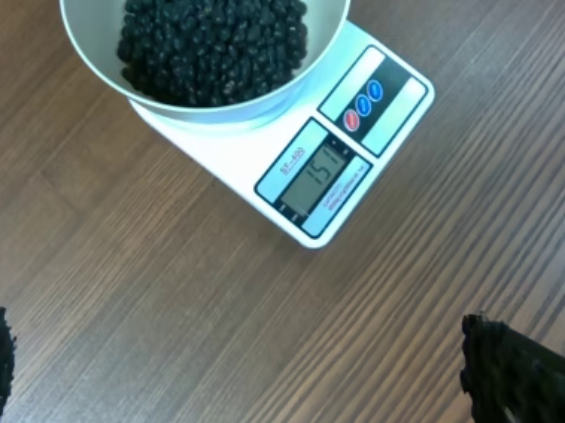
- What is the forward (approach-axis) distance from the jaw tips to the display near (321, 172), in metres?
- Roughly 0.228m.
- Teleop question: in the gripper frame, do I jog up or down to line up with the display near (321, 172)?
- Down.
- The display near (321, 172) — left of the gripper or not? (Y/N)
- N.
